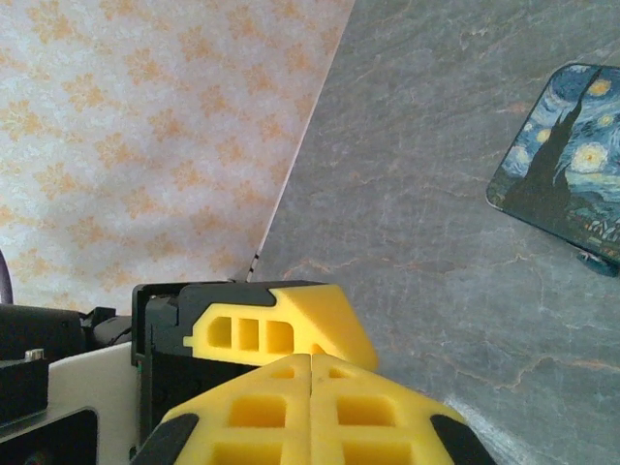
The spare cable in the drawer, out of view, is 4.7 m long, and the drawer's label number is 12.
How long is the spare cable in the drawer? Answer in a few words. 4.7 m
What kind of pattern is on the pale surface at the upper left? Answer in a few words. An orange floral pattern
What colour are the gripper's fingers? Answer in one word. Yellow
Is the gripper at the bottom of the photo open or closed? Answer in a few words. It is closed
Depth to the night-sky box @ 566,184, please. Maybe 285 mm.
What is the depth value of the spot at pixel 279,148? About 775 mm from the camera.
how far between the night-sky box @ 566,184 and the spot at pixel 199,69 ~581 mm
